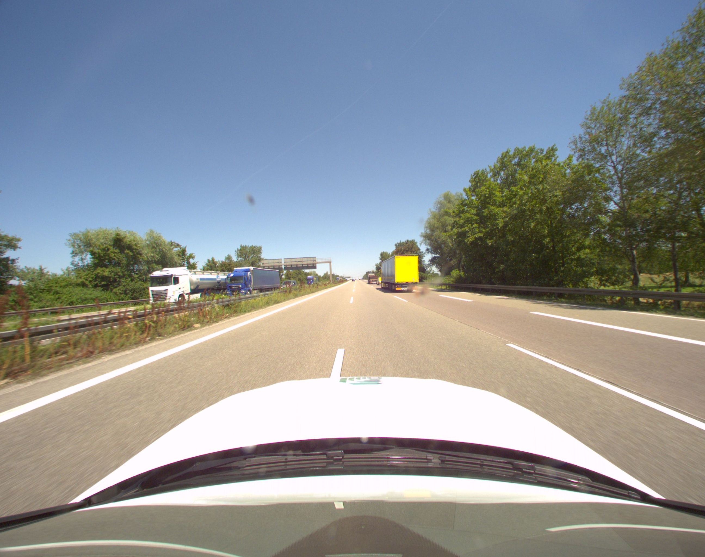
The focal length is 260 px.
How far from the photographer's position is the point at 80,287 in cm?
3115

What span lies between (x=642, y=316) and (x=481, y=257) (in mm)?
19225

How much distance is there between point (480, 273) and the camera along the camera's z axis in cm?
2681

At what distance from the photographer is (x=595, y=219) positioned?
17333 mm

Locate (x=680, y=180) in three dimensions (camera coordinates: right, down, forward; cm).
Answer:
(1577, -461, 1286)

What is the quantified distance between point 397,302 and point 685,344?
12.1 m

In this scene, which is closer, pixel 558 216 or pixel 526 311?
pixel 526 311

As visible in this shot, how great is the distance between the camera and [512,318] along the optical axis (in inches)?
369

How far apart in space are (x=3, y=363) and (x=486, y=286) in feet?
88.2

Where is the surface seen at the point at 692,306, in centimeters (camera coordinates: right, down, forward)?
(1514, 130, 1192)

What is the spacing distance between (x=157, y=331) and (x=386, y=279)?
3089 centimetres

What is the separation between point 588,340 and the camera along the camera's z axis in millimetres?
5999

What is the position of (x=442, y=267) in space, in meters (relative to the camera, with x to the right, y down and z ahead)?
(19.78, -2.09, 61.47)

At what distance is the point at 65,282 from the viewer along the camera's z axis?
98.4ft

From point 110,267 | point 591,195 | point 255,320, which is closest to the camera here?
point 255,320

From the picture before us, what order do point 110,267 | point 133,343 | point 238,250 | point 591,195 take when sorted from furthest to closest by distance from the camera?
point 238,250
point 110,267
point 591,195
point 133,343

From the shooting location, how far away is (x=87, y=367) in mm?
5135

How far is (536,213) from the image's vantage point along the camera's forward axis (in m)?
19.1

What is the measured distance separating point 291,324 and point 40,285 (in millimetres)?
31236

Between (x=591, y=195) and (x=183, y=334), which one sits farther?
(x=591, y=195)

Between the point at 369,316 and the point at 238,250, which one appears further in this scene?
the point at 238,250

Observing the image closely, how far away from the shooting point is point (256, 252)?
79080mm

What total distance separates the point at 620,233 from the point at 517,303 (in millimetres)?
6937
